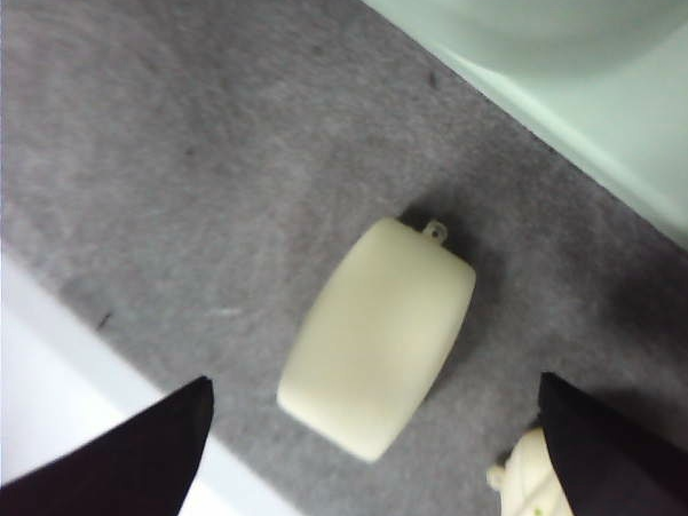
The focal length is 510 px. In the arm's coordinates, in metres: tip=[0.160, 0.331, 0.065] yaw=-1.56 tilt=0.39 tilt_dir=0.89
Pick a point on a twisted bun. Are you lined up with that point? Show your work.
Twisted bun: pixel (529, 499)
Going straight down, the gripper lands at: (384, 386)
Gap right in the image ~ 0.036 m
Gap up in the image ~ -0.035 m
Image right, in the arm's axes = (cos(yaw), sin(yaw)) = (cos(-1.56), sin(-1.56)) = (0.011, -1.000)
Image up, in the arm's axes = (-sin(yaw), cos(yaw)) = (1.000, 0.011)
Move = gap right * image right + gap up * image up = 0.036 * (0.011, -1.000) + (-0.035) * (1.000, 0.011) = (-0.035, -0.036) m
Goal = tip + move = (0.160, 0.331) + (-0.035, -0.036) = (0.125, 0.295) m
Distance to move = sqrt((-0.035)**2 + (-0.036)**2) = 0.050 m
Lined up (within 0.02 m)? 0.050 >= 0.02, so no
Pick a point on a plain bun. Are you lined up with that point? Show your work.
Plain bun: pixel (378, 340)
Going straight down, the gripper lands at: (384, 386)
Gap right in the image ~ -0.002 m
Gap up in the image ~ 0.011 m
Image right, in the arm's axes = (cos(yaw), sin(yaw)) = (cos(-1.56), sin(-1.56)) = (0.011, -1.000)
Image up, in the arm's axes = (-sin(yaw), cos(yaw)) = (1.000, 0.011)
Move = gap right * image right + gap up * image up = -0.002 * (0.011, -1.000) + 0.011 * (1.000, 0.011) = (0.011, 0.002) m
Goal = tip + move = (0.160, 0.331) + (0.011, 0.002) = (0.171, 0.333) m
Distance to move = sqrt(0.011**2 + 0.002**2) = 0.011 m
Lined up (within 0.02 m)? 0.011 < 0.02, so yes
